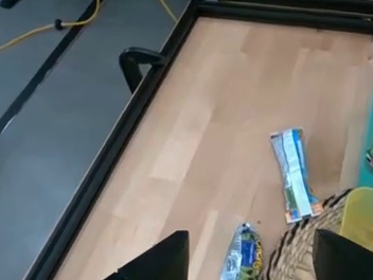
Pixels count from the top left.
Question: how far left-right is the blue-white bar at 293,174 relative to the hand
Report lengths in cm. Tell me briefly.
Answer: From here, 8.8 centimeters to the right.

Question: How far forward until the jaws are level with the blue-white bar at 293,174? Report lengths in cm. Tell me briefly.
Answer: 28.7 centimeters forward.

